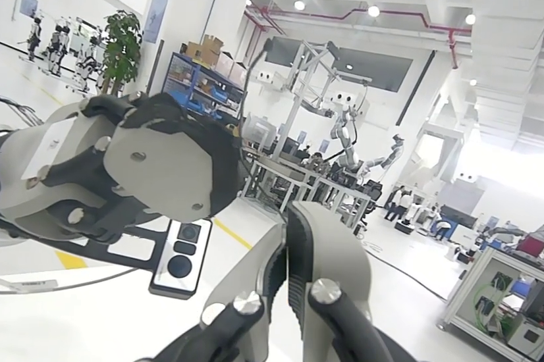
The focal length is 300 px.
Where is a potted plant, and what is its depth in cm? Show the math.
Pixel: (124, 32)
Endpoints: (120, 88), (125, 10)
Size in pixels = √((125 - 120)² + (88 - 10)²) = 78 px
Actual size ≈ 123.4 cm
Distance = focal length · actual size / size in pixels = 300 · 123.4 / 78 = 474.6 cm
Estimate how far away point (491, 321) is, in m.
2.847
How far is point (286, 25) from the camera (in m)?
6.891
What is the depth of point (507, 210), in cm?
588.6
